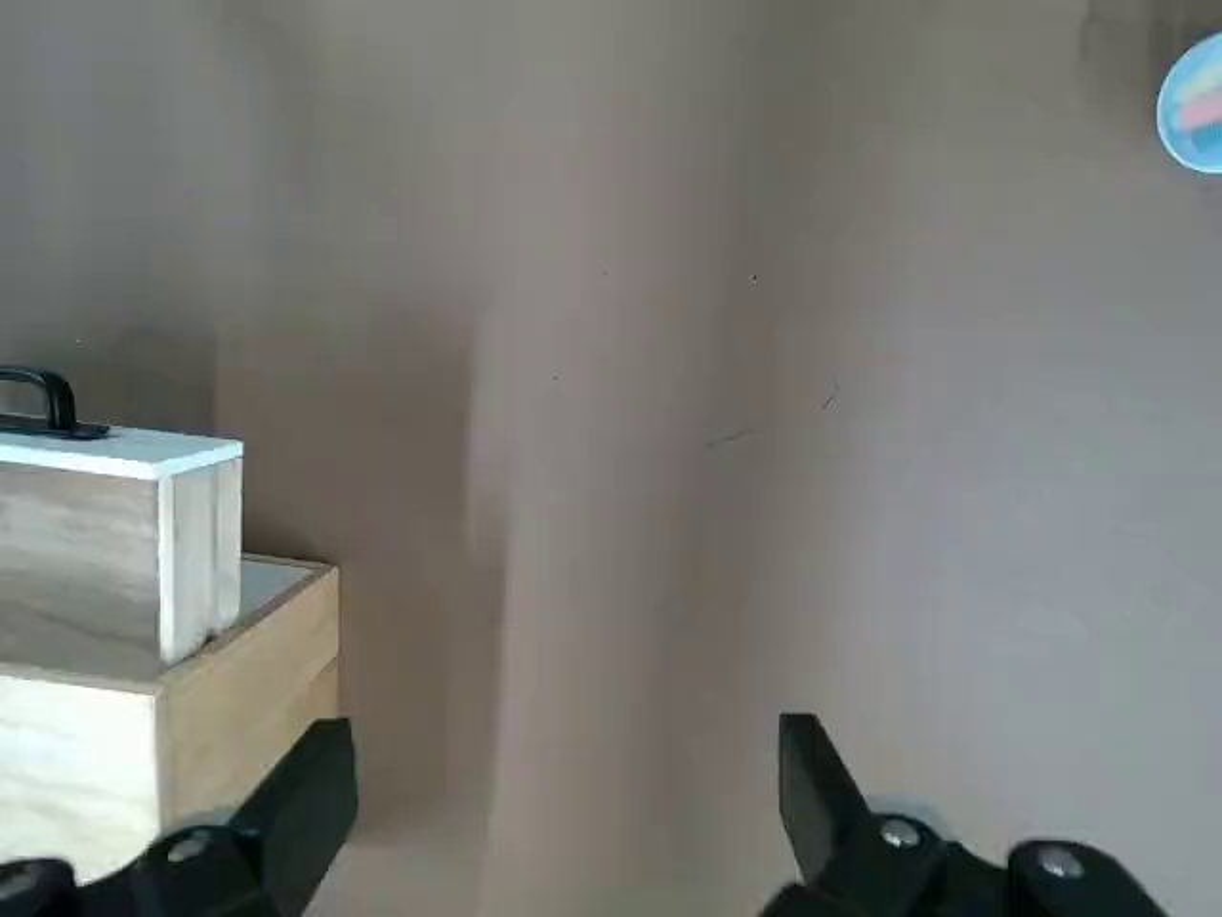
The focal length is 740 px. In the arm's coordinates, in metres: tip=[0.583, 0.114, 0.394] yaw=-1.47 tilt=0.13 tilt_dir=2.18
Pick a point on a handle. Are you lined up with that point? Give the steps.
Handle: pixel (62, 425)
Spot straight below the gripper: (662, 443)
Error right in the picture ≈ -0.330 m
Error up in the picture ≈ 0.032 m
Picture right, in the arm's axes = (cos(yaw), sin(yaw)) = (cos(-1.47), sin(-1.47)) = (0.101, -0.995)
Picture up, in the arm's axes = (-sin(yaw), cos(yaw)) = (0.995, 0.101)
Move = error right × picture right + error up × picture up = -0.330 × (0.101, -0.995) + 0.032 × (0.995, 0.101) = (-0.001, 0.332) m
Goal = tip + move = (0.583, 0.114) + (-0.001, 0.332) = (0.582, 0.446) m
Distance to move = √((-0.001)² + 0.332²) = 0.332 m
Lined up (within 0.02 m)? 0.332 ≥ 0.02, so no
